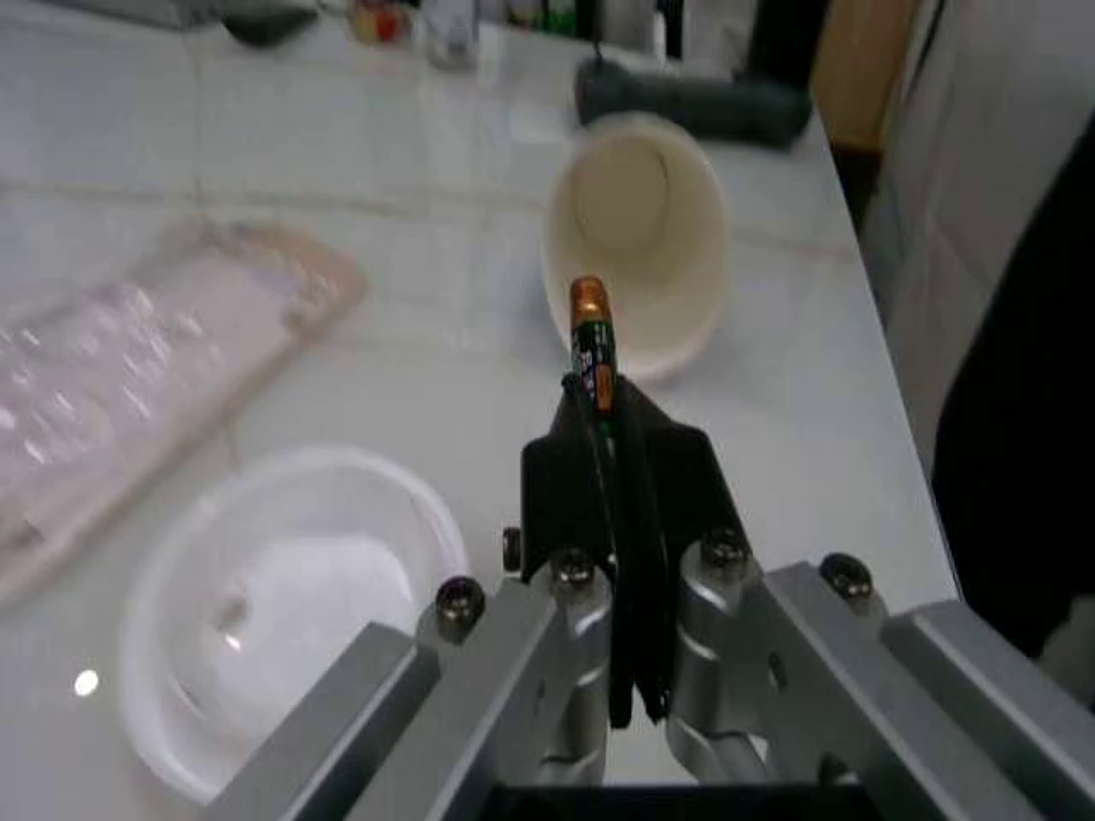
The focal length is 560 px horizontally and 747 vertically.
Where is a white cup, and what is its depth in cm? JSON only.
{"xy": [632, 240], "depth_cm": 27.5}
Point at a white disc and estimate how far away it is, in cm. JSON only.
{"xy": [293, 599], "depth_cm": 19.6}
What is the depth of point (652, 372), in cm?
27.7
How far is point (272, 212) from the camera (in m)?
0.38
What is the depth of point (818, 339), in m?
0.34
